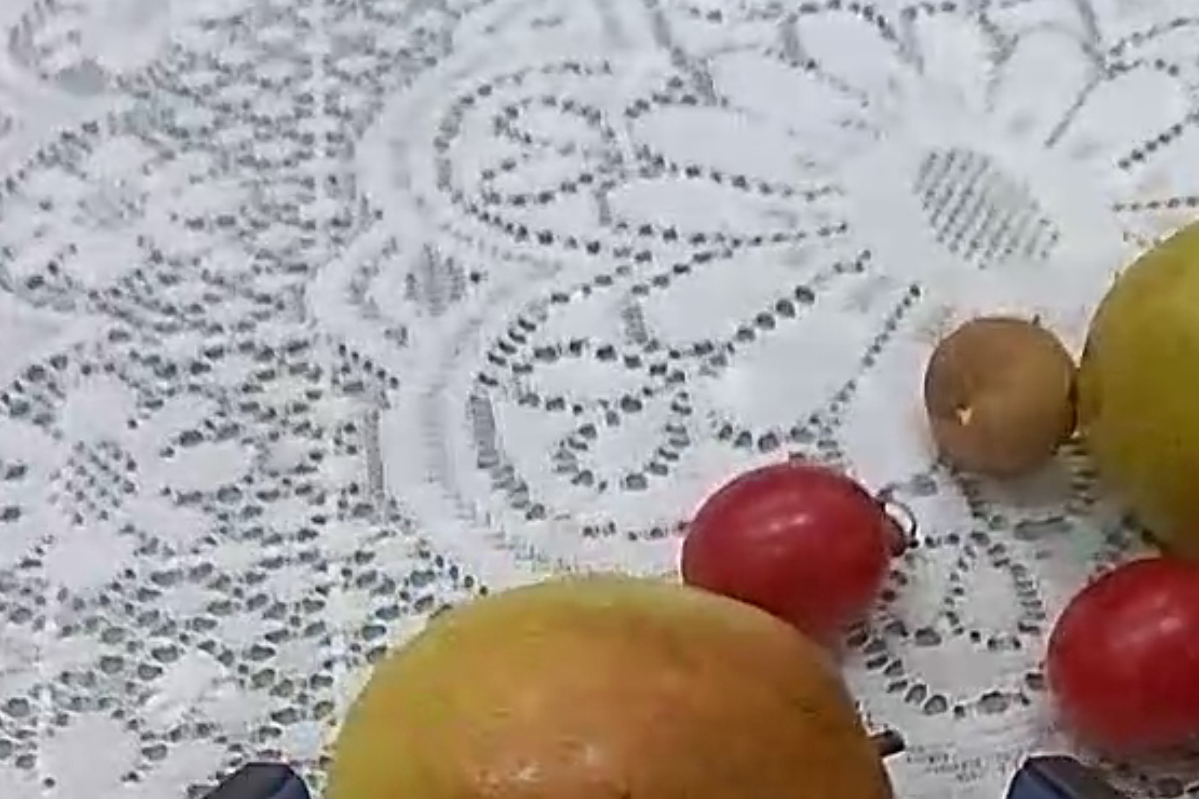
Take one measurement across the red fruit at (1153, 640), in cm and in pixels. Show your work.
Physical span ≈ 2.8 cm
Edges: (1136, 563), (1178, 746)
Span in pixels = √((1178 - 1136)² + (746 - 563)²) = 188 px
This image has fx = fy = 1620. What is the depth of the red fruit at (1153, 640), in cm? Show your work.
Distance = focal length · physical span / span in pixels = 1620 · 2.8 / 188 = 24.1 cm
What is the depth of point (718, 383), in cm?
28.7
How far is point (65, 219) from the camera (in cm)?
31.2
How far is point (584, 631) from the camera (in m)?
0.185
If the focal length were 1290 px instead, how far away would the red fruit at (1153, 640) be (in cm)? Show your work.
Distance = focal length · physical span / span in pixels = 1290 · 2.8 / 188 = 19.2 cm
